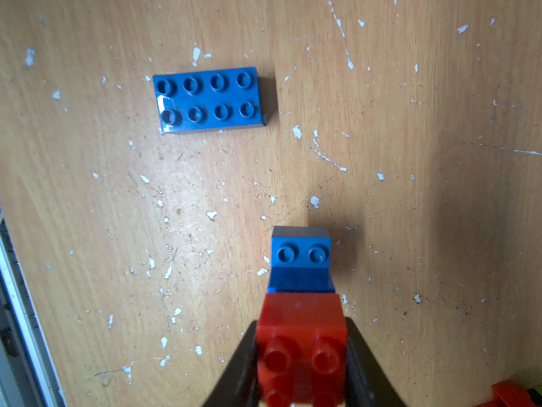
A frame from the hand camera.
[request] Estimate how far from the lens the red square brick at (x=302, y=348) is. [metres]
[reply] 0.08
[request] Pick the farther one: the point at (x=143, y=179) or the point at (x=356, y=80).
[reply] point at (x=143, y=179)
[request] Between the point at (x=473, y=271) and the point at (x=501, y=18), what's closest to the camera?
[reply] point at (x=501, y=18)
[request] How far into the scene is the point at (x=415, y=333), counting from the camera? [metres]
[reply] 0.18
